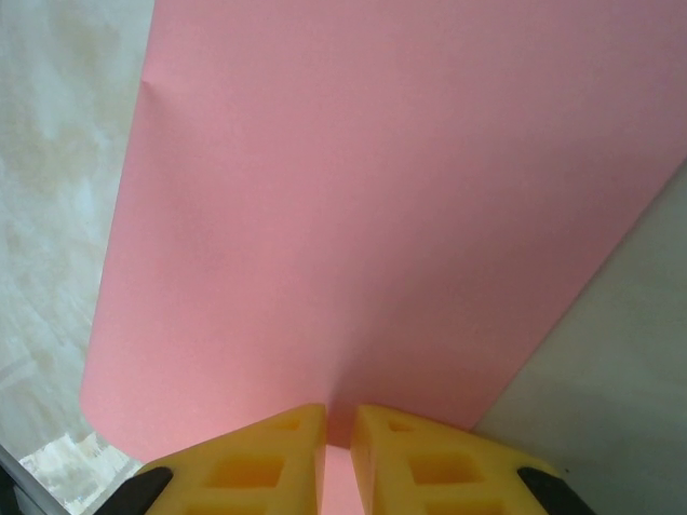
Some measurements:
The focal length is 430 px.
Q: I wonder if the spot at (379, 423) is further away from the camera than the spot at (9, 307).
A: no
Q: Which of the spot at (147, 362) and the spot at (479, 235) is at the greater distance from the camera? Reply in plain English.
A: Farther: the spot at (147, 362)
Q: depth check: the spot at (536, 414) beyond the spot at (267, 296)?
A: no
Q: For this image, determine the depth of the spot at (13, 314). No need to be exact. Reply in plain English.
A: Estimated at 19 cm.
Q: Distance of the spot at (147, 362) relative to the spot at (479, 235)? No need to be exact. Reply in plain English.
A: They're about 11 cm apart.
